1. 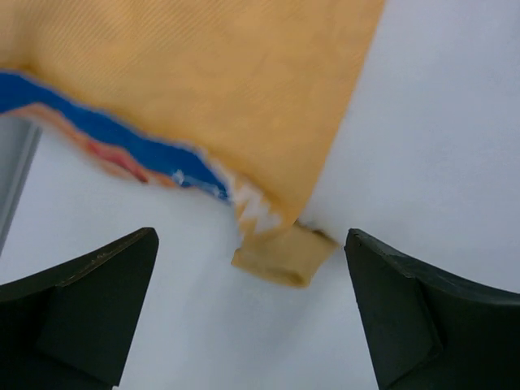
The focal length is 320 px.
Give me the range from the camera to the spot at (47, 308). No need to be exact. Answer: 8 cm
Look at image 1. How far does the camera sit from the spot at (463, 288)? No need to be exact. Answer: 8 cm
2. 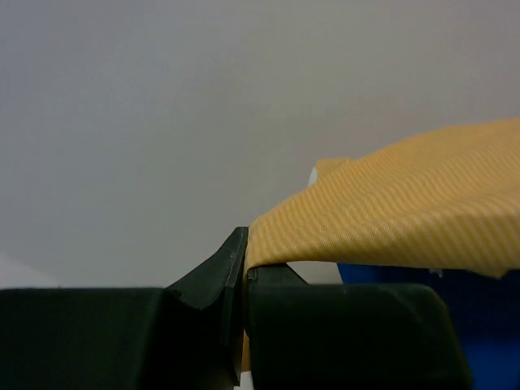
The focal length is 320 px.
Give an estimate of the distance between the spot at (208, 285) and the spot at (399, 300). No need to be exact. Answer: 6 cm
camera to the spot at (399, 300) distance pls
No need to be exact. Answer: 3 cm
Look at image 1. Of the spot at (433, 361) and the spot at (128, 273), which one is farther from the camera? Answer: the spot at (128, 273)
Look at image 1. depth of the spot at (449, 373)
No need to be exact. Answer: 7 cm
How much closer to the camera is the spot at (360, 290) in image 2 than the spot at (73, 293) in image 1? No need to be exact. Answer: 5 cm
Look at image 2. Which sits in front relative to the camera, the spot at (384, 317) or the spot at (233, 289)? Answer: the spot at (384, 317)
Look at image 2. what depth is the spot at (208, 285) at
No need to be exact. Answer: 8 cm
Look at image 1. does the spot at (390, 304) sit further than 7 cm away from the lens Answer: yes
